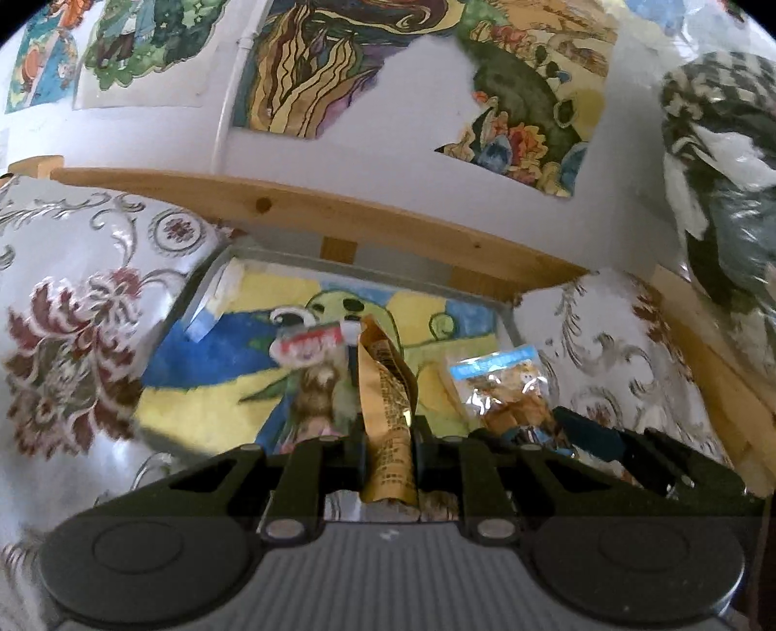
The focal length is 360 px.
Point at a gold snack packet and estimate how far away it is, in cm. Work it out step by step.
Location: (386, 382)
Edges: (362, 412), (414, 411)
Span in pixels = sqrt((414 - 362)^2 + (412 - 411)^2) = 52 px
Physical span: about 1.9 cm
Depth = focal length * physical span / span in pixels = 360 * 1.9 / 52 = 13.2 cm
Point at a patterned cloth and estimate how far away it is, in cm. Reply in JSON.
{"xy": [95, 266], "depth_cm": 25.0}
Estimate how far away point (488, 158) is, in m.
0.47
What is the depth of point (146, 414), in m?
0.21
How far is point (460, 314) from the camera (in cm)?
44.3
